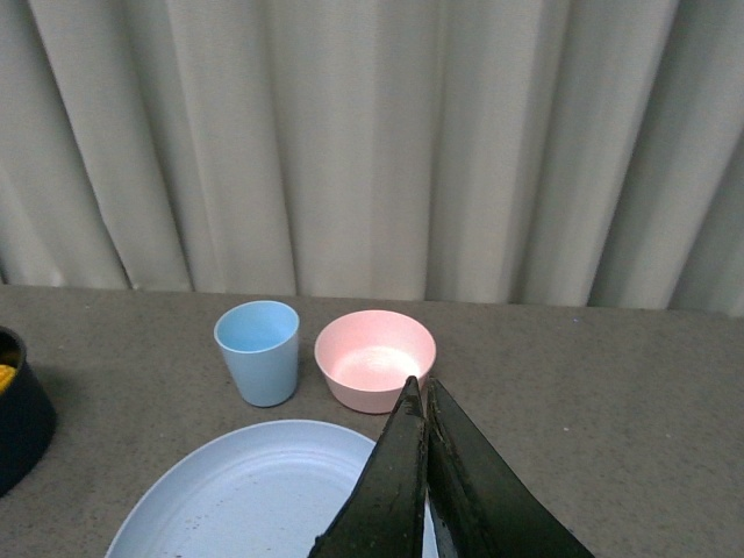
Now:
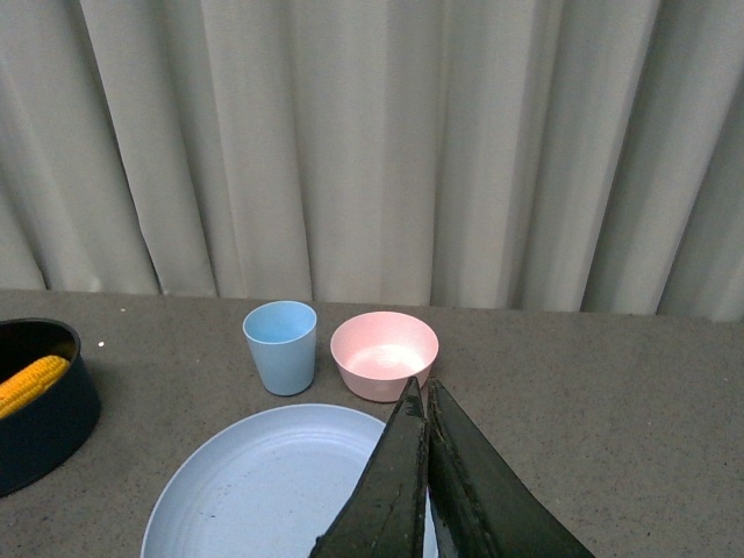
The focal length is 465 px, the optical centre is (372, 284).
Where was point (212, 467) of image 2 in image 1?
[178, 497]
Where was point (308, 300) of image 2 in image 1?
[291, 295]
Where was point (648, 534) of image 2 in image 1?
out of view
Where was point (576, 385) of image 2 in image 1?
[586, 391]
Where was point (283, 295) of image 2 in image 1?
[264, 289]
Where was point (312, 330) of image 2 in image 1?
[293, 335]
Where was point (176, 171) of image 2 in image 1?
[139, 153]
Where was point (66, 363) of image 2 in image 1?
[14, 373]
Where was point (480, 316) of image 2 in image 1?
[480, 312]
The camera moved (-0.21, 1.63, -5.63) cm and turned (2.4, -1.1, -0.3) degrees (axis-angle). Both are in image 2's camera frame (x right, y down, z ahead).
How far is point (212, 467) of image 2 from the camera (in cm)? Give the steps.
Match in image 1: (178, 497)
Lens distortion: small
Corrected for the turn = (178, 497) rotated by (-2.4, 1.1, 0.3) degrees = (183, 518)
Disparity in y = 518 - 467 = 51 px
Pixels from centre = 518 - 284 = 234 px
Depth = (focal length × move down - pixels from centre × move ahead) / disparity = (465 × 1.63 - 234 × (-5.63)) / 51 = (757.95 - (-1317.42)) / 51 = 2075.37 / 51 = 40.7 cm
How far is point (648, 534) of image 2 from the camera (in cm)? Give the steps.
Match in image 1: out of view, so can't triangulate
Depth by eye ≈ 37.2 cm
